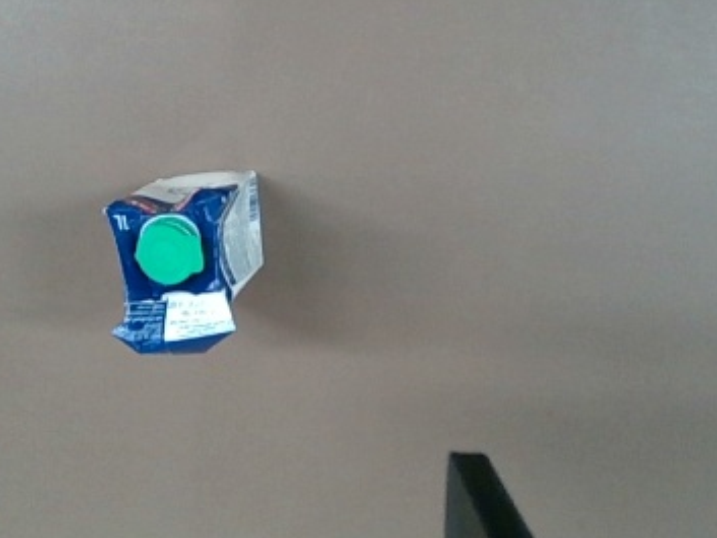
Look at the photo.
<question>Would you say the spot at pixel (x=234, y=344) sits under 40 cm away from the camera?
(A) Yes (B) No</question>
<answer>(B) No</answer>
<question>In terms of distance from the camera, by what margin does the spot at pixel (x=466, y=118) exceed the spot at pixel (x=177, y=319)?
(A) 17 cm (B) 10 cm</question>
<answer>(A) 17 cm</answer>
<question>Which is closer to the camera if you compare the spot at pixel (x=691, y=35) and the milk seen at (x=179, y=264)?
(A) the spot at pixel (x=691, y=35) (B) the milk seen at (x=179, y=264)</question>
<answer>(B) the milk seen at (x=179, y=264)</answer>
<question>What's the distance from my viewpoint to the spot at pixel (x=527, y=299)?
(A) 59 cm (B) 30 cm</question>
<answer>(A) 59 cm</answer>
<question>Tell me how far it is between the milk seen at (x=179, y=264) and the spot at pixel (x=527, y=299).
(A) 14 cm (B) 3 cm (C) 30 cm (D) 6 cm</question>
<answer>(C) 30 cm</answer>
